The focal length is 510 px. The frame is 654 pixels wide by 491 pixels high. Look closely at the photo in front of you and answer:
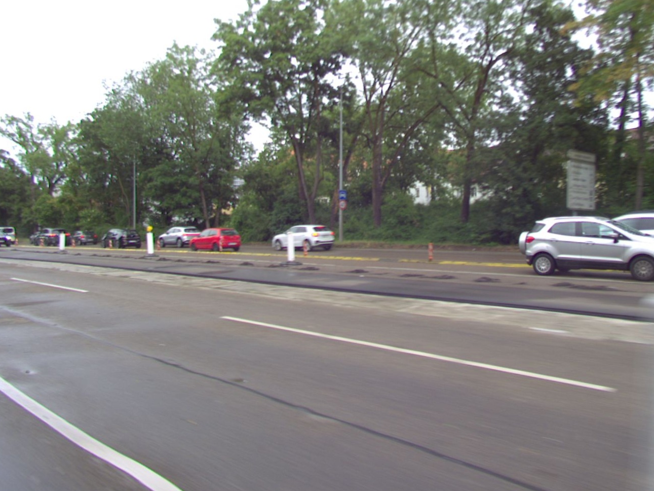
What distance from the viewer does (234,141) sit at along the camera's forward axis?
153 feet

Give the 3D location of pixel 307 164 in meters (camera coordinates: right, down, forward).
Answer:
(-1.42, -6.07, 38.84)

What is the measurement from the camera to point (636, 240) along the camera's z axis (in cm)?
1249

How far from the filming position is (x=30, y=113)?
69.6 meters

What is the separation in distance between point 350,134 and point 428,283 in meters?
23.4

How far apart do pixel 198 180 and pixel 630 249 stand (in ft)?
125

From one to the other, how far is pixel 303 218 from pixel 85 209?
41.7 metres

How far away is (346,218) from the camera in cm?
3561

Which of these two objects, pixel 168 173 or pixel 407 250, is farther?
pixel 168 173

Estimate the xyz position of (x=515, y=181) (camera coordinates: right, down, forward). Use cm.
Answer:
(890, -293, 2313)

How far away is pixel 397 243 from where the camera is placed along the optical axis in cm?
2991

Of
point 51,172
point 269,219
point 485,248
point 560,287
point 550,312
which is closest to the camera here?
point 550,312

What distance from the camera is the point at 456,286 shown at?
453 inches

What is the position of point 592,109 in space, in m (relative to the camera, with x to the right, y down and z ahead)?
(13.05, -6.45, 23.73)

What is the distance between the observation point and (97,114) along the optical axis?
2045 inches

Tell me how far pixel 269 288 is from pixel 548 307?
22.3 ft

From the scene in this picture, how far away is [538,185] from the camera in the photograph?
24614mm

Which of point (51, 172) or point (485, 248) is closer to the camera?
point (485, 248)

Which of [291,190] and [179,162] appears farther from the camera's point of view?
[179,162]

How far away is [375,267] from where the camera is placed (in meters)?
17.6

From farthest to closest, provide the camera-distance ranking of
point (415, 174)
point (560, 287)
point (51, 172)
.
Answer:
1. point (51, 172)
2. point (415, 174)
3. point (560, 287)

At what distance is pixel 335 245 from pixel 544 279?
17088 millimetres

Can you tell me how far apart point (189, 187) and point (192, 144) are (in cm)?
424
